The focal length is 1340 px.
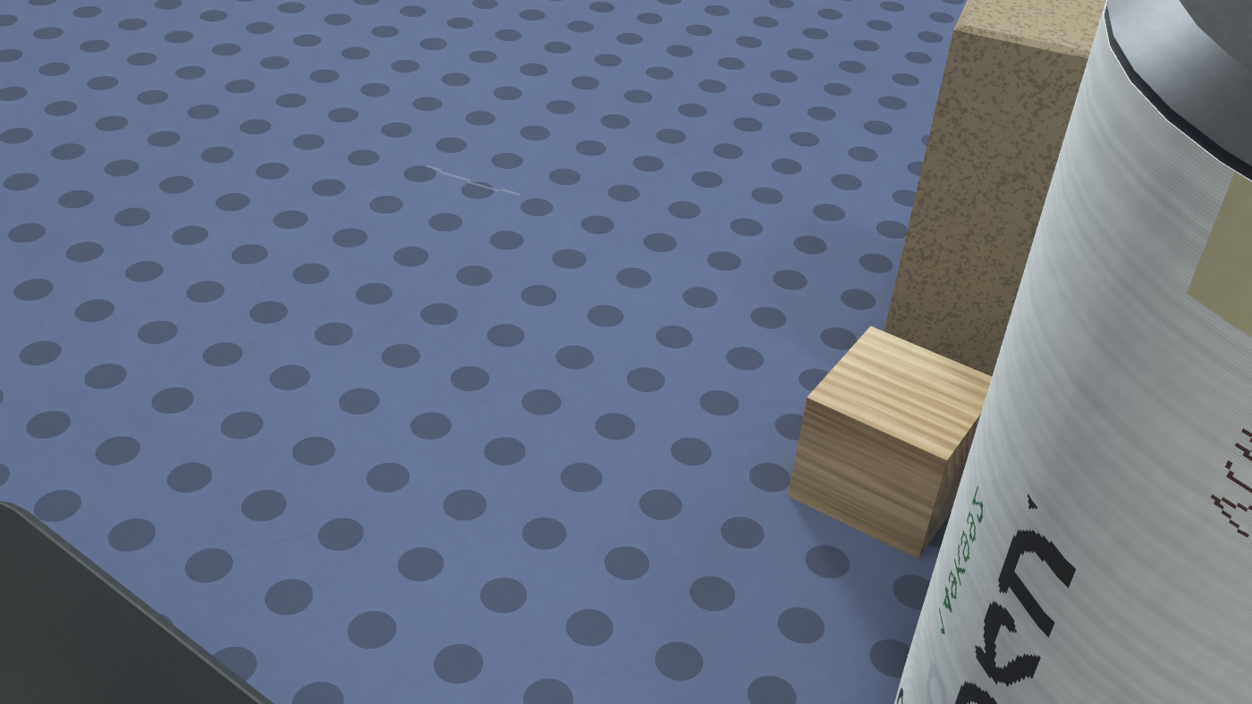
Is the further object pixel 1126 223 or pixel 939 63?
pixel 939 63

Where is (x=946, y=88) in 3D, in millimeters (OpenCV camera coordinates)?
(48, -40, 203)

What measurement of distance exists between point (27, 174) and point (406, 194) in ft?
0.259

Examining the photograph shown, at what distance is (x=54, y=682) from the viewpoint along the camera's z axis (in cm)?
17.3

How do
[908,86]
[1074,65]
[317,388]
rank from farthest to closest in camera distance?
[908,86] → [317,388] → [1074,65]

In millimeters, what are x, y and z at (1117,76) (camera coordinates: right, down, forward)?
(41, -23, 113)

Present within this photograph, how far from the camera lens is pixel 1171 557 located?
11.6 cm

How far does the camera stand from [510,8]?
0.358 m

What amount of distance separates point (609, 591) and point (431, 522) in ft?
0.101

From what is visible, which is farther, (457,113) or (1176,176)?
(457,113)

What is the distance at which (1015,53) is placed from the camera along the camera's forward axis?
0.643 ft

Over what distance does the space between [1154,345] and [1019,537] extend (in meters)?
0.031

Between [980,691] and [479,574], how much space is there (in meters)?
0.083

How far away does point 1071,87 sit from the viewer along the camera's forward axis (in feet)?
0.642

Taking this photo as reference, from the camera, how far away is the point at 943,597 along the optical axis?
157 mm

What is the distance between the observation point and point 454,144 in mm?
301

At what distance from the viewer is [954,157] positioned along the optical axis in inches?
8.22
